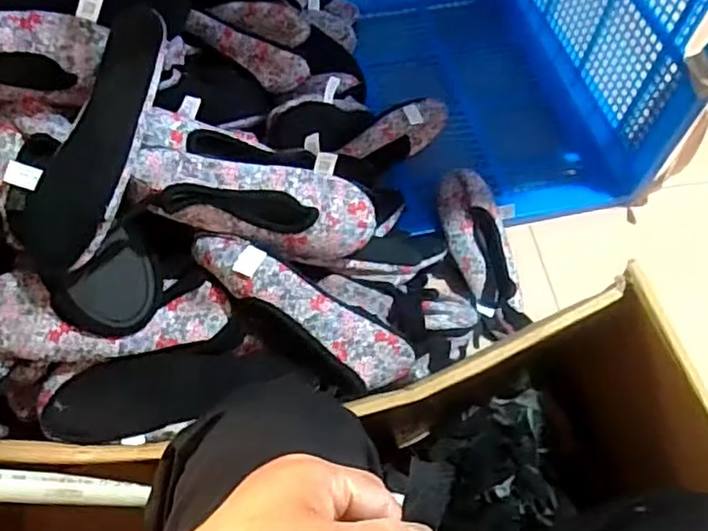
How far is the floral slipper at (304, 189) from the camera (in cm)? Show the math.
Opposite edges: (133, 170), (373, 234)
Physical size across the view ≈ 25.0 cm
Size in the image = √((373 - 133)² + (234 - 170)²) = 248 px
Focal length ≈ 650 px
Depth = focal length × physical size / size in the image = 650 × 25.0 / 248 = 65.5 cm
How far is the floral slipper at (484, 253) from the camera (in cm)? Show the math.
Opposite edges: (455, 170), (507, 335)
Physical size across the view ≈ 24.5 cm
Size in the image = √((507 - 455)² + (335 - 170)²) = 173 px
Depth = focal length × physical size / size in the image = 650 × 24.5 / 173 = 92.1 cm
